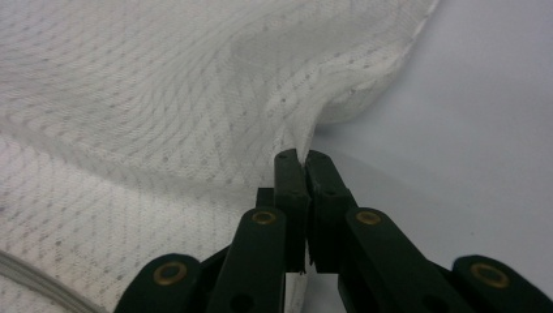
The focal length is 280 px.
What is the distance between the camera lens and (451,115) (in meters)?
0.120

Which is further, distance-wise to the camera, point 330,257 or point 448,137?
point 448,137

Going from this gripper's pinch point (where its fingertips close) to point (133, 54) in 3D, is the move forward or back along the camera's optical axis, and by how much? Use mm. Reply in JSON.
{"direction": "forward", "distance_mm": 26}

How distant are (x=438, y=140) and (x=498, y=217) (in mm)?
39

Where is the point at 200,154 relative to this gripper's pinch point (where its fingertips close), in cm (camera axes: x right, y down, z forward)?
(-3.9, -0.7, 0.1)

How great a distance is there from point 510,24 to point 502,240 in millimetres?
94

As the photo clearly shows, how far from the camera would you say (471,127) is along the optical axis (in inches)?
4.68

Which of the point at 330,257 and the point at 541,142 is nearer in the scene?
the point at 330,257

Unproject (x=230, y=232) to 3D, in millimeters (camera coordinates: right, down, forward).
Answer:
(-17, 29, 107)

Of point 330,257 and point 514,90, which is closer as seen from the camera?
point 330,257

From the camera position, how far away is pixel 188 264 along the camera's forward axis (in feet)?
0.187

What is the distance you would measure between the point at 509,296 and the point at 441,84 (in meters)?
0.096

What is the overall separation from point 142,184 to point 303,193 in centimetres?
7.8

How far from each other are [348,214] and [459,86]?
91 mm

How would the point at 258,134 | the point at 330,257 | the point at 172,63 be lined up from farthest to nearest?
the point at 172,63 > the point at 258,134 > the point at 330,257

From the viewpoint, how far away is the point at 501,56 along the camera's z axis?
122 millimetres

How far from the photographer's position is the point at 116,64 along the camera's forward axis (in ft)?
0.452

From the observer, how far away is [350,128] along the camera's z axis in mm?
116

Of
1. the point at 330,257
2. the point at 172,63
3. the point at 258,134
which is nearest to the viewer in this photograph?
the point at 330,257

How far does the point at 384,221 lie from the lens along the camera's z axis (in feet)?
0.221

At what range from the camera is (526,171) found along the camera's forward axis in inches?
4.58

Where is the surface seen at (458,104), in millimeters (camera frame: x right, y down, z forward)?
(78, -22, 120)

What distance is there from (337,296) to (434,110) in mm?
86

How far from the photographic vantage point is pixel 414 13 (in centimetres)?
11.5

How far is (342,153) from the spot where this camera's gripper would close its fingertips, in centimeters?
2.1

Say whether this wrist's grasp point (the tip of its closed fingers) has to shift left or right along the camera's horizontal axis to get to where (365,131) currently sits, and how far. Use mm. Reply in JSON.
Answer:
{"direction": "right", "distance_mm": 29}

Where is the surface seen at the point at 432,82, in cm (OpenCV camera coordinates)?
(6.7, -3.2, 12.1)
